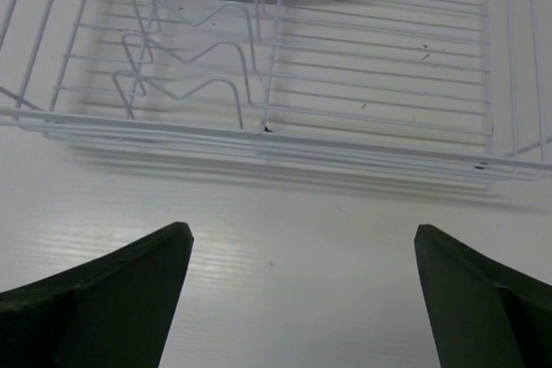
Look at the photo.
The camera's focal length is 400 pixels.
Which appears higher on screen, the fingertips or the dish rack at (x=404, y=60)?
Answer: In the camera image, the dish rack at (x=404, y=60) appears higher than the fingertips.
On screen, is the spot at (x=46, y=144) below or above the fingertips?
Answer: In the shot, the spot at (x=46, y=144) is above the fingertips.
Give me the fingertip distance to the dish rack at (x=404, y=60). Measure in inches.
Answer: 10.7 inches in a straight line.
